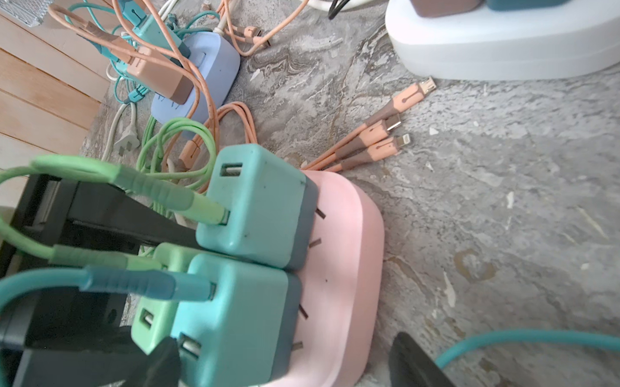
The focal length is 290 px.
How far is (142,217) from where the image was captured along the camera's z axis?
127mm

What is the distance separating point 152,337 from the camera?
10.7 centimetres

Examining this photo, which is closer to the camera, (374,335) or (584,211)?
(584,211)

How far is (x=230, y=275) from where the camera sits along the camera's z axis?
95mm

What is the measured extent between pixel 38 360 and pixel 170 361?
7.0 cm

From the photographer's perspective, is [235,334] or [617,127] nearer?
[235,334]

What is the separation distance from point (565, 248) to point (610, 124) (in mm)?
46

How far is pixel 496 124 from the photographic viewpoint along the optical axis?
0.455 feet

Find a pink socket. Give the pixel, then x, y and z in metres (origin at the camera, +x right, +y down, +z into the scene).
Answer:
(335, 283), at (0.009, 0.034, 0.120)

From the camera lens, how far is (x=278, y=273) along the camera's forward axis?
111 mm

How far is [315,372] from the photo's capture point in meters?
0.115

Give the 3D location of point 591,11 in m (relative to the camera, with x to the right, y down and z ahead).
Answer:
(0.091, -0.056, 0.105)

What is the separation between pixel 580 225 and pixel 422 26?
9.6 cm

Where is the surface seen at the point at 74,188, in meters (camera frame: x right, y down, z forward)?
(-0.106, -0.002, 0.119)

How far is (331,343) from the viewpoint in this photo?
11.5 cm

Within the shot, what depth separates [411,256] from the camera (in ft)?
0.464

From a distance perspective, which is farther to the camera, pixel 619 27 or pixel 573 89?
pixel 573 89

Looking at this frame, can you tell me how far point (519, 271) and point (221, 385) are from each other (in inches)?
4.50
